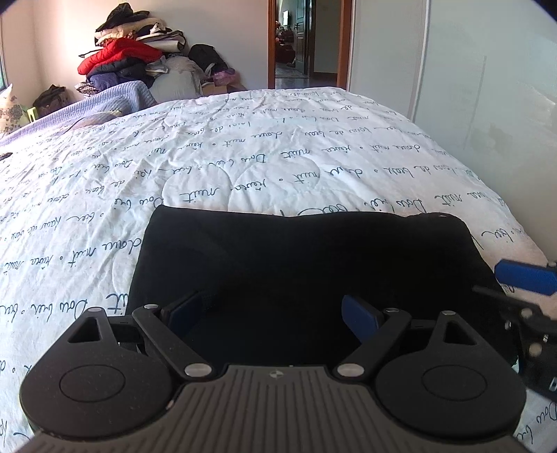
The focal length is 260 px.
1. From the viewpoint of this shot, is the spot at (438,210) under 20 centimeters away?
no
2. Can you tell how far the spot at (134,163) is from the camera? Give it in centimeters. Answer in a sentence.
From where the picture was taken, the spot at (134,163) is about 35.4 centimeters away.
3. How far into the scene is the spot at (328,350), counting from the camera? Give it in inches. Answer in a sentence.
From where the picture was taken, the spot at (328,350) is about 5.9 inches away.
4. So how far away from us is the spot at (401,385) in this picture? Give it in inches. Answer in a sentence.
The range from the camera to the spot at (401,385) is 2.0 inches.
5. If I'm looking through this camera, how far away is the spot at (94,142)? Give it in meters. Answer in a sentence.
The range from the camera to the spot at (94,142) is 0.452 meters.
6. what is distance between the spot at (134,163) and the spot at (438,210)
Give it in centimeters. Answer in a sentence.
The real-world distance between the spot at (134,163) and the spot at (438,210) is approximately 42.5 centimeters.
